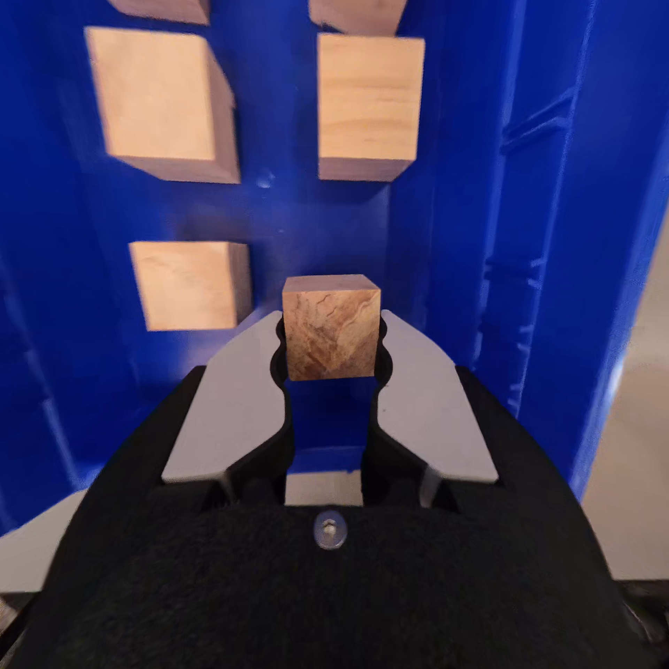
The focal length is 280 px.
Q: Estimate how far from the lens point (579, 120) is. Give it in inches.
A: 3.1 in.
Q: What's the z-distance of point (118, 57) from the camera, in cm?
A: 9.9 cm.
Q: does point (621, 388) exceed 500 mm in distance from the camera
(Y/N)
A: N.
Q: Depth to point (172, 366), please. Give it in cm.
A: 17.5 cm.
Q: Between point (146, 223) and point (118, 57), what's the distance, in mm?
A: 69 mm.
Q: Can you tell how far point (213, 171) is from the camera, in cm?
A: 12.5 cm.
